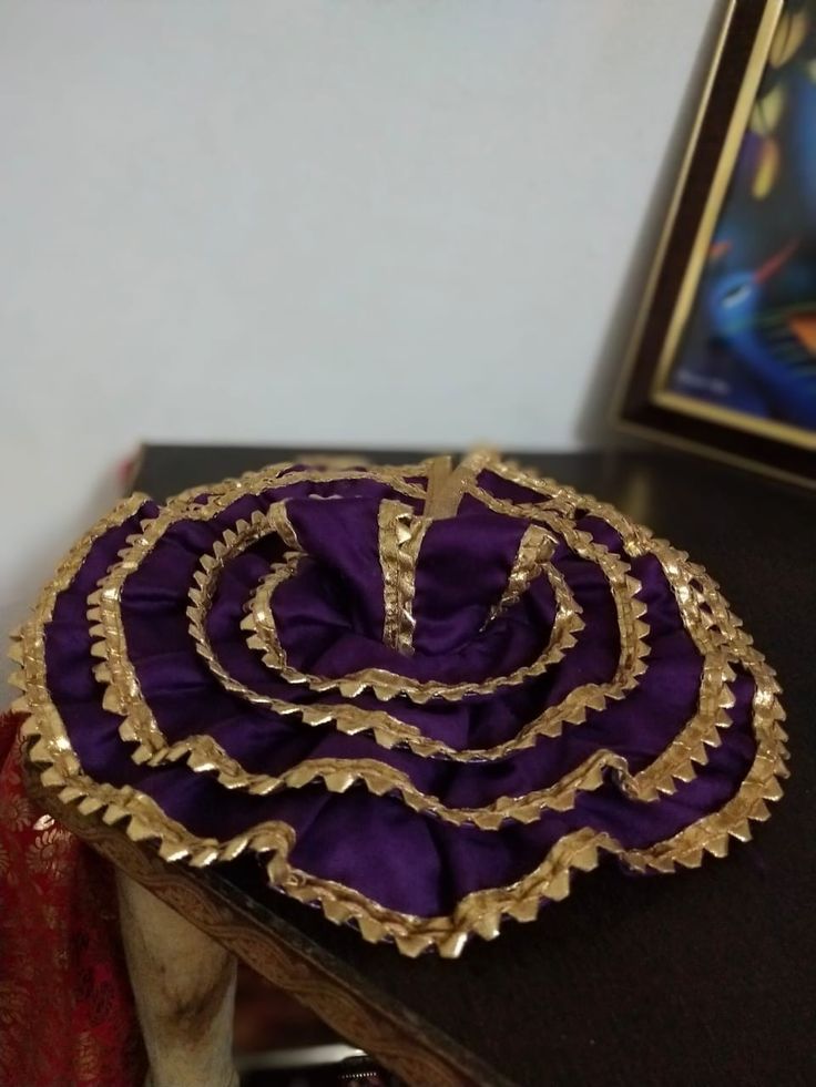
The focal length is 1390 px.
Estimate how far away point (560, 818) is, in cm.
40.9
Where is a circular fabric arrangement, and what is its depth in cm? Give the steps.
Position in the image: (400, 691)
Opposite edges: (12, 653), (783, 736)
Size in the image = sqrt((783 - 12)^2 + (736 - 653)^2) = 775 px
Physical size: about 24.9 cm
Depth = focal length * physical size / size in the image = 1390 * 24.9 / 775 = 44.7 cm
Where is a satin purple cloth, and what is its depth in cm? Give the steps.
Position in the image: (356, 643)
Opposite edges: (46, 643), (755, 742)
Size in the image = sqrt((755 - 46)^2 + (742 - 643)^2) = 716 px
Physical size: about 23.1 cm
Depth = focal length * physical size / size in the image = 1390 * 23.1 / 716 = 44.8 cm
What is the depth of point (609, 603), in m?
0.488
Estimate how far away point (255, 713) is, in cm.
43.2
